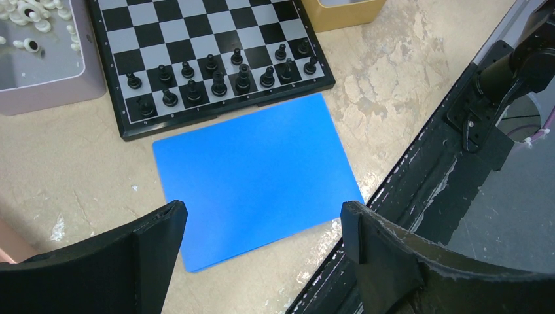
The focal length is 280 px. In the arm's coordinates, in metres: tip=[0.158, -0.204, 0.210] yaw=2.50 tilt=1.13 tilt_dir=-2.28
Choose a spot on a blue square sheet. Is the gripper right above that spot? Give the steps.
Blue square sheet: pixel (257, 173)
Spot straight below the gripper: (249, 227)
Offset right in the image ≈ 0.007 m
Offset up in the image ≈ 0.065 m
Image right, in the arm's axes = (cos(yaw), sin(yaw)) = (cos(2.50), sin(2.50)) = (-0.801, 0.598)
Image up, in the arm's axes = (-sin(yaw), cos(yaw)) = (-0.598, -0.801)
Move = offset right * image right + offset up * image up = 0.007 * (-0.801, 0.598) + 0.065 * (-0.598, -0.801) = (-0.044, -0.048) m
Target = tip + move = (0.158, -0.204) + (-0.044, -0.048) = (0.114, -0.252) m
Length of the move = sqrt((-0.044)^2 + (-0.048)^2) = 0.065 m
Lined up (within 0.02 m)? 0.065 >= 0.02, so no
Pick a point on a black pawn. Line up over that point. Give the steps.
Black pawn: pixel (133, 81)
Spot straight below the gripper: (249, 227)
Offset right in the image ≈ -0.144 m
Offset up in the image ≈ 0.167 m
Image right, in the arm's axes = (cos(yaw), sin(yaw)) = (cos(2.50), sin(2.50)) = (-0.801, 0.598)
Image up, in the arm's axes = (-sin(yaw), cos(yaw)) = (-0.598, -0.801)
Move = offset right * image right + offset up * image up = -0.144 * (-0.801, 0.598) + 0.167 * (-0.598, -0.801) = (0.015, -0.220) m
Target = tip + move = (0.158, -0.204) + (0.015, -0.220) = (0.173, -0.424) m
Length of the move = sqrt(0.015^2 + (-0.220)^2) = 0.221 m
Lined up before the move (within 0.02 m)? 0.221 >= 0.02, so no
